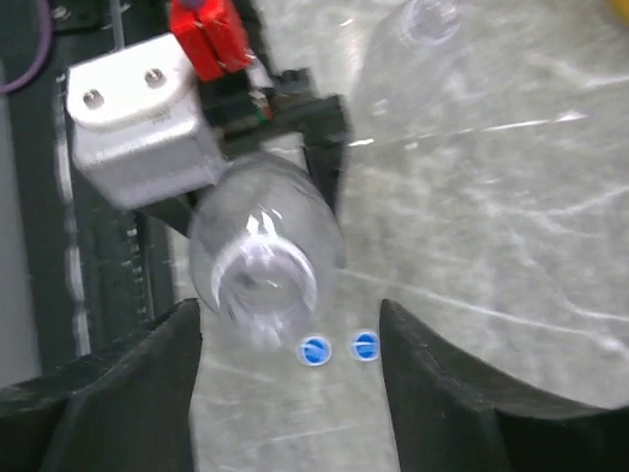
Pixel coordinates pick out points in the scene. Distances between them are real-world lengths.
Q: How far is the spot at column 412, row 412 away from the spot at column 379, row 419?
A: About 40.1 centimetres.
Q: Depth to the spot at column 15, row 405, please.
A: About 6.6 centimetres.
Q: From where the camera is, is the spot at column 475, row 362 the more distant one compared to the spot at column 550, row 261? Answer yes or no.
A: No.
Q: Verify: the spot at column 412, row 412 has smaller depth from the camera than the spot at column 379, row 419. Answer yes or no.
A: Yes.
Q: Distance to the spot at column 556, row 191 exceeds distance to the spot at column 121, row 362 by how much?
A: About 38.8 centimetres.
